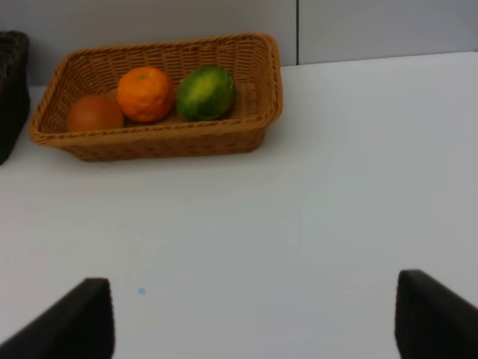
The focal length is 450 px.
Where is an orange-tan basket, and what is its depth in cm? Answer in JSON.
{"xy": [157, 141], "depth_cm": 51.1}
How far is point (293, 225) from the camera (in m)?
0.464
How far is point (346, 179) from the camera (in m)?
0.500
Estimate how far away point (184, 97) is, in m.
0.528
